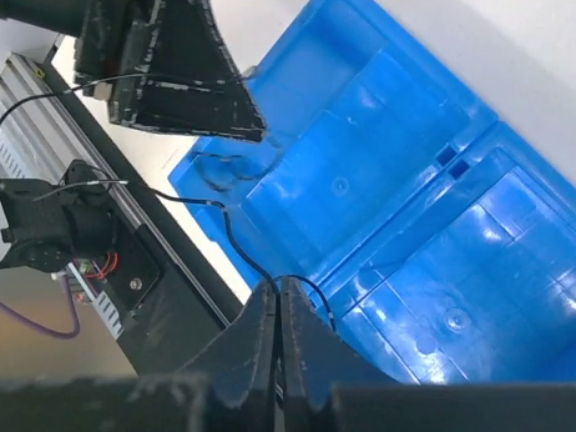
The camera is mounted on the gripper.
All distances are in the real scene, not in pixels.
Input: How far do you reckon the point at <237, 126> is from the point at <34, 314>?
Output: ~53.4cm.
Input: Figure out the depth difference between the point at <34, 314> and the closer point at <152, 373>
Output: ~10.9cm.
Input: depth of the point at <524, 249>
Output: ~37.0cm.
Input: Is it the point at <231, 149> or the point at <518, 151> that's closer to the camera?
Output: The point at <518, 151>.
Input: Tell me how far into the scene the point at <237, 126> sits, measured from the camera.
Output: ~26.1cm.
